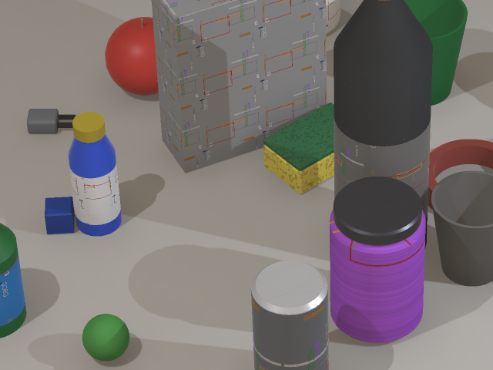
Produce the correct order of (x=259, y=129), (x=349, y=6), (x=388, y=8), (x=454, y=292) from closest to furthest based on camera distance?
(x=388, y=8) → (x=454, y=292) → (x=259, y=129) → (x=349, y=6)

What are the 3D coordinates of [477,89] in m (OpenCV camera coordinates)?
(0.239, -0.099, 2.225)

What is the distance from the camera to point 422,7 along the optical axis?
2209 mm

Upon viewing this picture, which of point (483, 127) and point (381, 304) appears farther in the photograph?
point (483, 127)

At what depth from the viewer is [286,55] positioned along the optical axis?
6.898 ft

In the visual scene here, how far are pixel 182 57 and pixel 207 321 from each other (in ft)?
0.841

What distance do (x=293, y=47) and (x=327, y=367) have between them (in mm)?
358

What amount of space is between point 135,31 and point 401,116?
395mm

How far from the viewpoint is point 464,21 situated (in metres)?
2.152

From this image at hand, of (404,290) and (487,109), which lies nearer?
(404,290)

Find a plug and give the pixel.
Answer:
(47, 121)

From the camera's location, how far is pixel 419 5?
220.8 centimetres

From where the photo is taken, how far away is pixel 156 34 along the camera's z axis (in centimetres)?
208.1

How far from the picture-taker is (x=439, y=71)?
2.171 metres

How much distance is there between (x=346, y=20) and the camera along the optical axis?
91.30 inches

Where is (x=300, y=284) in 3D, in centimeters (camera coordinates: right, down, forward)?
(4.7, 8.5, 184.2)

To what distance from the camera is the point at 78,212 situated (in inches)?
81.26

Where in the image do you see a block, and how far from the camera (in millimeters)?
(59, 215), 2062 millimeters

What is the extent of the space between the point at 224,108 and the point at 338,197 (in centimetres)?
24.7
